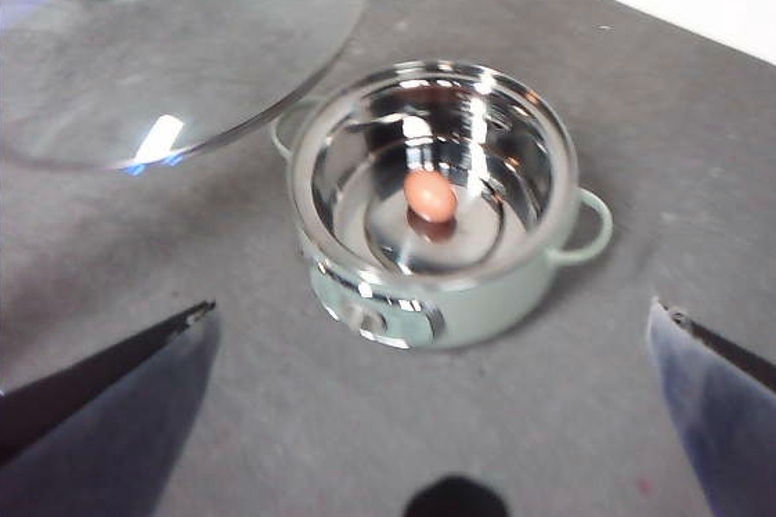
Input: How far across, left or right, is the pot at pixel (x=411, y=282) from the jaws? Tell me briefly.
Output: I'd say 2.6 cm left.
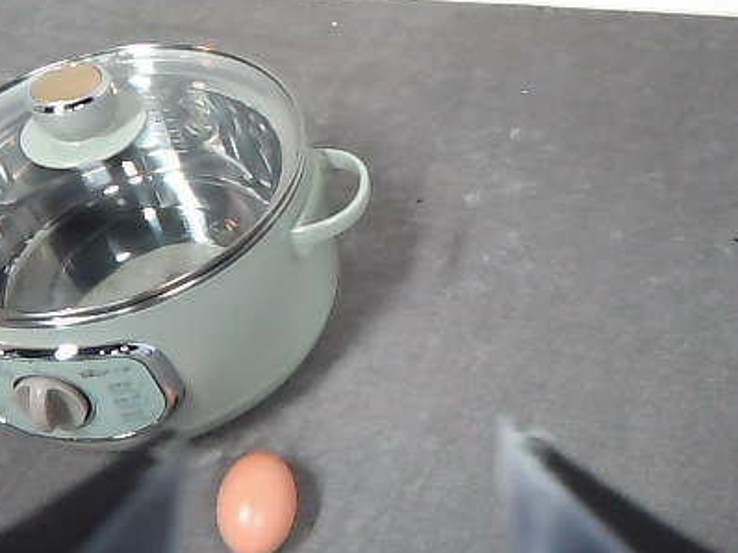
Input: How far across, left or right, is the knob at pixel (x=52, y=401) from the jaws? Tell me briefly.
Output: I'd say 15.5 cm left.
